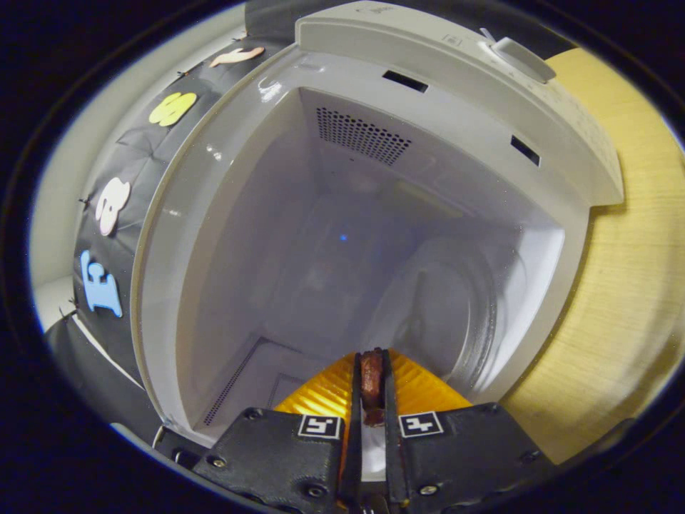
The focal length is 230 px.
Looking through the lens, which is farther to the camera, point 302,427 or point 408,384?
point 408,384

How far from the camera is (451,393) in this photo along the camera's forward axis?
7.4 centimetres

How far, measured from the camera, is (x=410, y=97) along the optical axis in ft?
0.259

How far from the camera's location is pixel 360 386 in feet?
0.294

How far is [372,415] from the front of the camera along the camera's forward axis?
3.02 inches

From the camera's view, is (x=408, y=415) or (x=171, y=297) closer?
(x=408, y=415)

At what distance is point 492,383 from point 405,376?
0.184 ft

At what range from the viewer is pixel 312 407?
0.234 feet

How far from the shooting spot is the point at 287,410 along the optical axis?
2.69 inches

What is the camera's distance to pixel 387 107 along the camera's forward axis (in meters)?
0.083

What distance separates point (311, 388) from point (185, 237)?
0.091 m

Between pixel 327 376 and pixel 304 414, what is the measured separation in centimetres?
3.9

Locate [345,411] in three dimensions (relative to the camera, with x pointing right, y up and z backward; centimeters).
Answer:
(0.0, -6.7, -6.9)

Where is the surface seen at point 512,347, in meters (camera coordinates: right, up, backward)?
(0.093, -0.057, -0.091)

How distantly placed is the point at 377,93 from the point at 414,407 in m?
0.155

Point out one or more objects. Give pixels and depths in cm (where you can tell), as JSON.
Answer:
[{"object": "turntable", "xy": [452, 314]}, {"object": "food", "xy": [372, 385], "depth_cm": 9.1}, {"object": "microwave", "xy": [445, 93]}]

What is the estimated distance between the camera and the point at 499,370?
0.089 m
